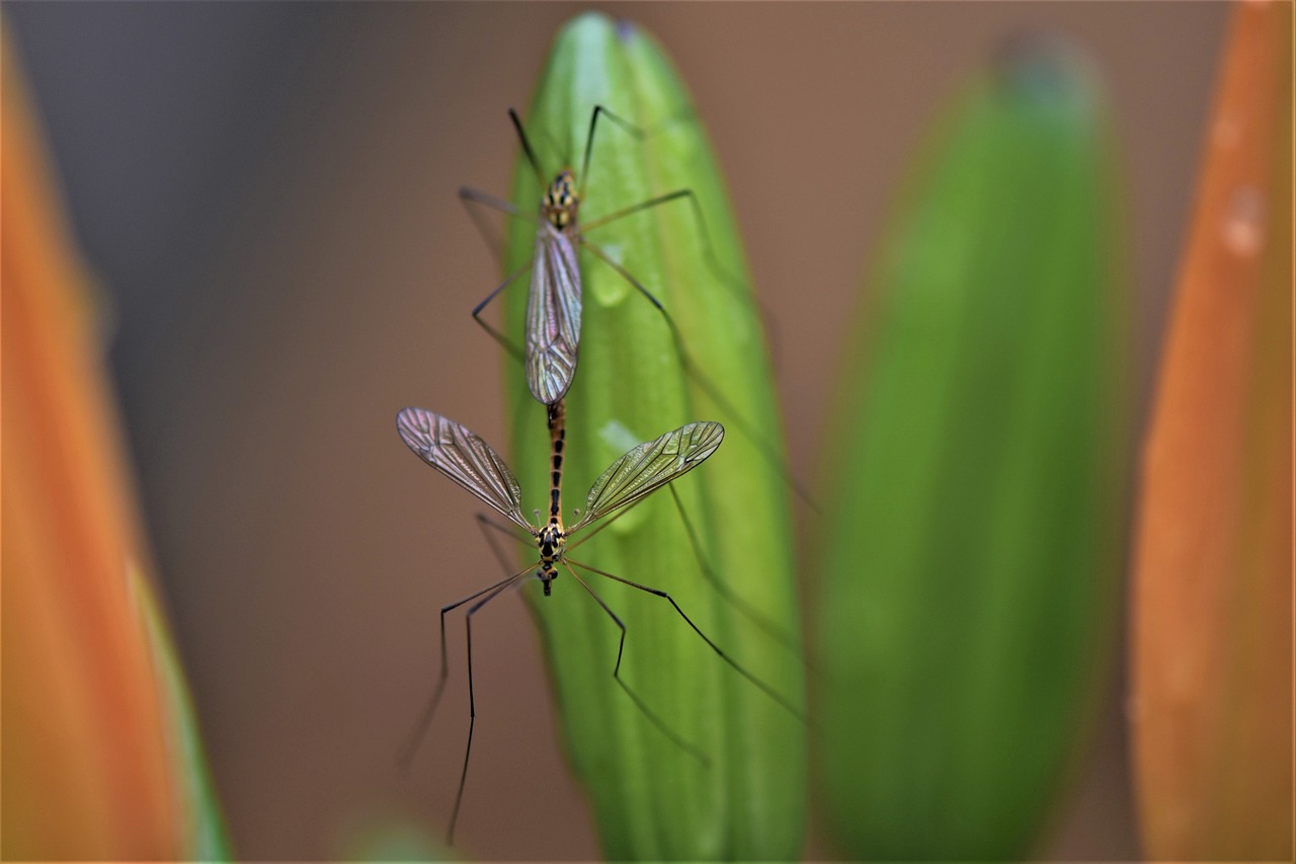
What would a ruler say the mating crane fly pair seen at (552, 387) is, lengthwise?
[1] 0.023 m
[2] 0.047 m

2

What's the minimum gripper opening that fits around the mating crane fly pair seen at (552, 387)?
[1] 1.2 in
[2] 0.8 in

2

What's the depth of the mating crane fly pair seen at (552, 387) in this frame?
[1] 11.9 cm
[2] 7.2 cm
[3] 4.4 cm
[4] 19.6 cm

1

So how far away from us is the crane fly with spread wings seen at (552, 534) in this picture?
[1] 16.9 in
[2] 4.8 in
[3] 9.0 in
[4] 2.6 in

2

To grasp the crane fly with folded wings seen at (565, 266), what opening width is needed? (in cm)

1.7 cm

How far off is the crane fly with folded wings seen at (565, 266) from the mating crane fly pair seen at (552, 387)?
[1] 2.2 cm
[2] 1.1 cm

2

